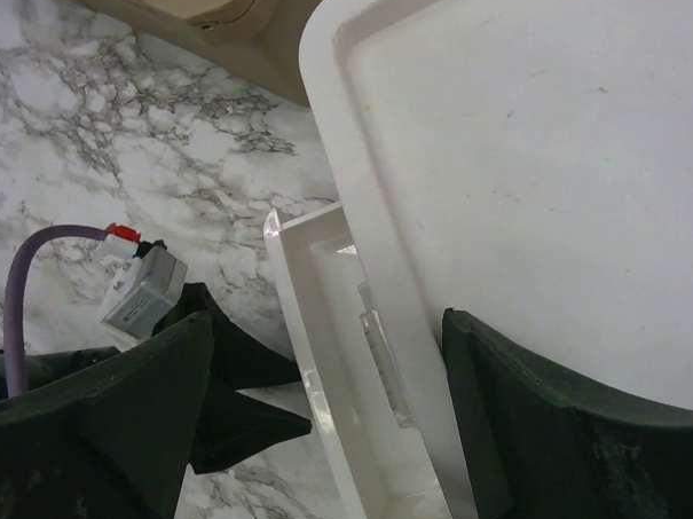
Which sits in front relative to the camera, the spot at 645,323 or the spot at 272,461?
the spot at 645,323

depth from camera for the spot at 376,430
~39.0 cm

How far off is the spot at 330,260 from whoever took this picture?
~41.7 cm

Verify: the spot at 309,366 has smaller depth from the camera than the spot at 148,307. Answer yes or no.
no

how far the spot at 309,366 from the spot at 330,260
~11.7 cm

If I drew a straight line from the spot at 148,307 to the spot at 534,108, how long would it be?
~21.6 cm

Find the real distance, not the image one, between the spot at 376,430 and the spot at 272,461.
~10.3 cm

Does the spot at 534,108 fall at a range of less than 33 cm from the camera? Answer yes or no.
yes

